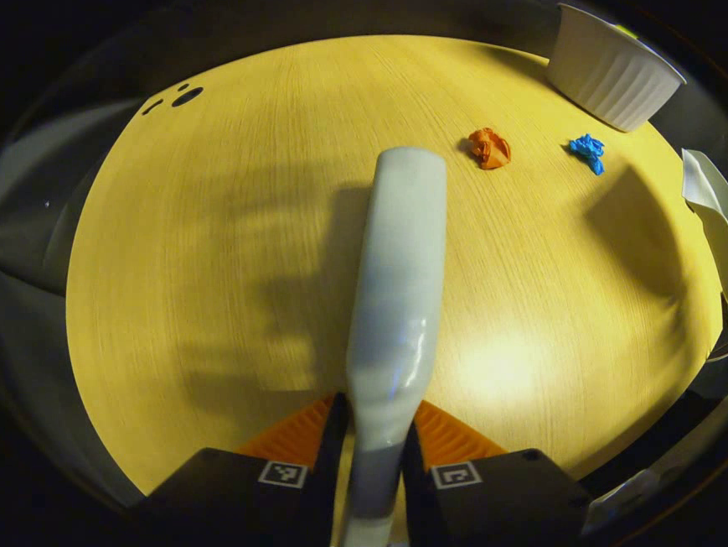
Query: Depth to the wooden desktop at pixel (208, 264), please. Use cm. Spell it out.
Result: Sixteen centimetres.
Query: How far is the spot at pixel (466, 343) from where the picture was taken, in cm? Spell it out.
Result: Fourteen centimetres.
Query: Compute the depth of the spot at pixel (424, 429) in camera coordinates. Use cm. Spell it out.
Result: Nine centimetres.
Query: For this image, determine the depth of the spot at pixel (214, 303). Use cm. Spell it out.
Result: Fifteen centimetres.
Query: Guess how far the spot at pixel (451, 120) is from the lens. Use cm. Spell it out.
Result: Eighteen centimetres.
